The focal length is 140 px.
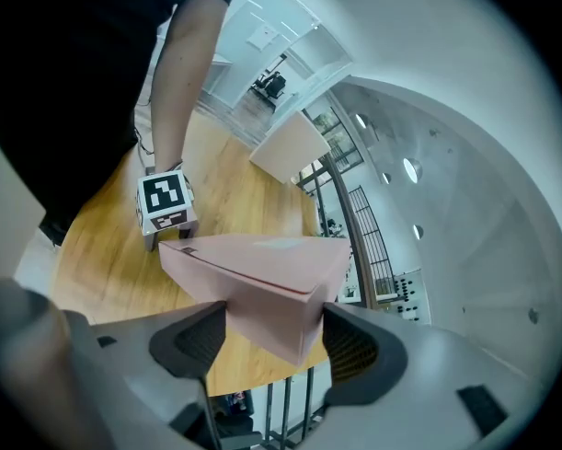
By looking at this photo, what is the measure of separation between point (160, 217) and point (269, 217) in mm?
466

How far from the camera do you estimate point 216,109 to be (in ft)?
6.351

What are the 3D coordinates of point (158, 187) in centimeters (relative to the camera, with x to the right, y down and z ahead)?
(-16.4, -5.4, 14.8)

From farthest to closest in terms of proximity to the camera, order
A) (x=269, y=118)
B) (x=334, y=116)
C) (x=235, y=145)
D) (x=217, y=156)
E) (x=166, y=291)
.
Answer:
(x=334, y=116) → (x=269, y=118) → (x=235, y=145) → (x=217, y=156) → (x=166, y=291)

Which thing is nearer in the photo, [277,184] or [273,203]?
[273,203]

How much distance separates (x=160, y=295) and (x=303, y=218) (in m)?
0.738

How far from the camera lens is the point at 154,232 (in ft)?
0.559

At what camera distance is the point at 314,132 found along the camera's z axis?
1.767 ft

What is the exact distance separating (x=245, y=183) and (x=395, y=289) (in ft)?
25.737

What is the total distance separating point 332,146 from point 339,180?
258.14 inches

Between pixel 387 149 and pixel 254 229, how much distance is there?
19.801ft

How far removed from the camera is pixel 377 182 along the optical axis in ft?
21.899

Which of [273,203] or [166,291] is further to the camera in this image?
[273,203]

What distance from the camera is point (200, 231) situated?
0.363 meters

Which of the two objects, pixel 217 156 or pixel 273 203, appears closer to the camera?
pixel 217 156

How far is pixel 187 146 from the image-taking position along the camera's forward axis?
420 mm

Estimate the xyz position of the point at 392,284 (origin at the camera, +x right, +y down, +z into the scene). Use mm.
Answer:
(4932, 2544, 4886)

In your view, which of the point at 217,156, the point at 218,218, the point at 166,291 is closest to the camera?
the point at 166,291

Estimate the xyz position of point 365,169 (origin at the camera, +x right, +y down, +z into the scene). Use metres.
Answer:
(4.721, -3.118, 6.912)

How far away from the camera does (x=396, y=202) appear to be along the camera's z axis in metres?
5.587

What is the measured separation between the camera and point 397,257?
4889 millimetres

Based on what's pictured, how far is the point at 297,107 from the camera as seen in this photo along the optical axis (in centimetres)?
235.4

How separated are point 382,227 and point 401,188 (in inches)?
81.41
